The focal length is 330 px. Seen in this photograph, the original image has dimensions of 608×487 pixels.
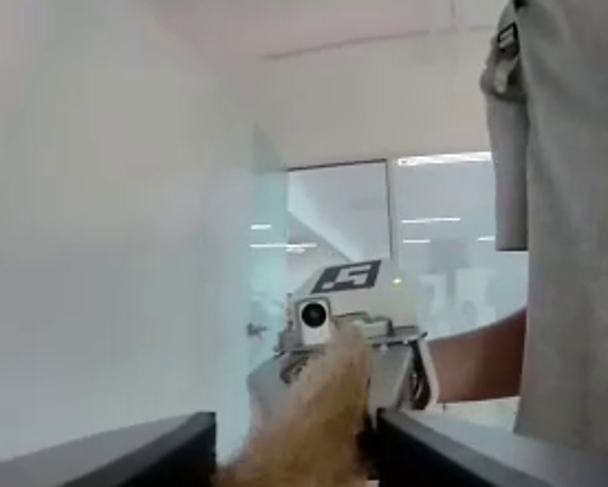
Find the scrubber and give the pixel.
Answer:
(298, 466)

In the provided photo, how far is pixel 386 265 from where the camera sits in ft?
0.769

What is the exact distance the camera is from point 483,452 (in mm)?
68

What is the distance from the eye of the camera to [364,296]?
0.216 metres

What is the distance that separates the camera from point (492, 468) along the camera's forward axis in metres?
0.060
